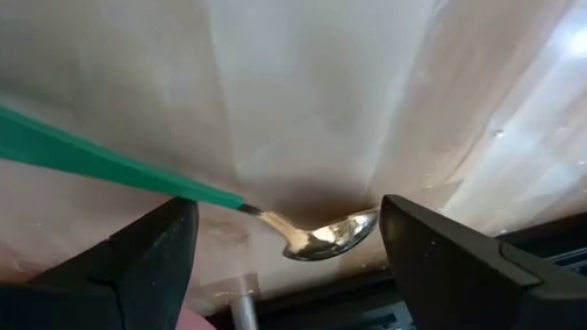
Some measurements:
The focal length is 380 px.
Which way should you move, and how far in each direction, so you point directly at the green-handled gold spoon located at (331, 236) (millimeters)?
right: 17mm, down: 26mm

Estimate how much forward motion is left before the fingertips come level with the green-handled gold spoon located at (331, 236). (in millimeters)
24mm

